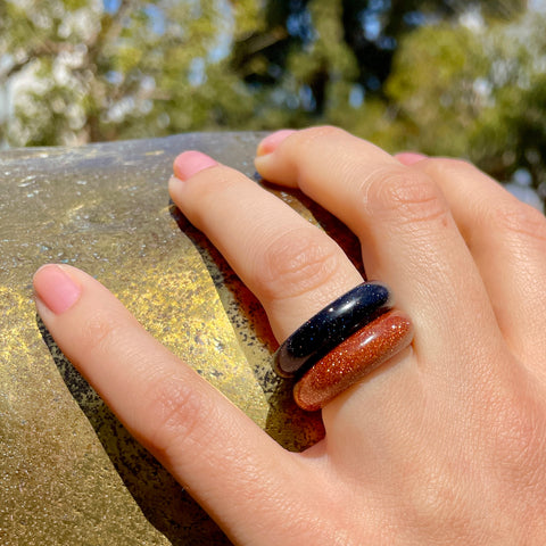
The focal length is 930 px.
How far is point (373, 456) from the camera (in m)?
0.147
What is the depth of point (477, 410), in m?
0.153
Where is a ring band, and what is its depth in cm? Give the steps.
Location: (354, 360)
Opposite edges: (296, 402), (408, 317)
Size in pixels = √((408 − 296)² + (402 − 317)²) = 141 px
True size ≈ 2.2 cm
Depth = focal length × true size / size in pixels = 930 × 2.2 / 141 = 14.5 cm
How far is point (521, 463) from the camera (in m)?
0.153
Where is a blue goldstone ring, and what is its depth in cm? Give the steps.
Location: (331, 328)
Opposite edges: (275, 370), (386, 287)
Size in pixels = √((386 − 275)² + (370 − 287)²) = 139 px
True size ≈ 2.2 cm
Depth = focal length × true size / size in pixels = 930 × 2.2 / 139 = 14.7 cm
